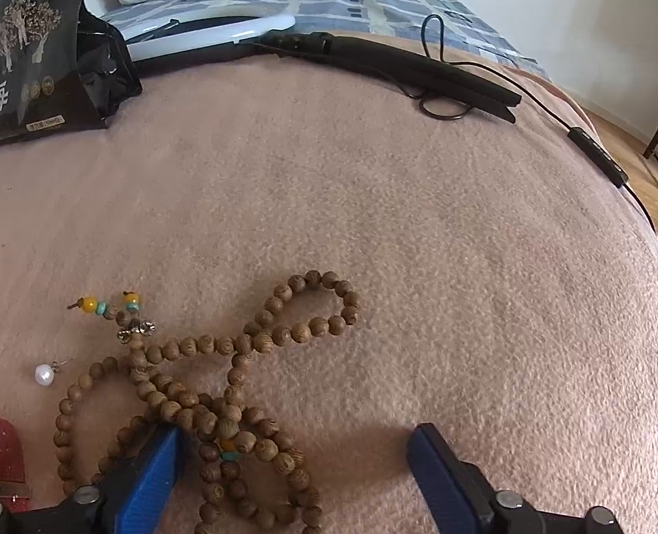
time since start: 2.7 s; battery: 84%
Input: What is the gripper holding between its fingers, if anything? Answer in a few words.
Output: Nothing between its fingers
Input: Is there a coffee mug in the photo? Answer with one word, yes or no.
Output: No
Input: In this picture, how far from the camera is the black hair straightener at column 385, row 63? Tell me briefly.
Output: Around 26.4 cm.
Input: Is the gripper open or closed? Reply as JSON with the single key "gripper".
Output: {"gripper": "open"}
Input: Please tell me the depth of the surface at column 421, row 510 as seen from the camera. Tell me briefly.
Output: It's roughly 9.4 cm from the lens.
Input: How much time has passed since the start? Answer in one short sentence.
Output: 2.7 s have passed since the start.
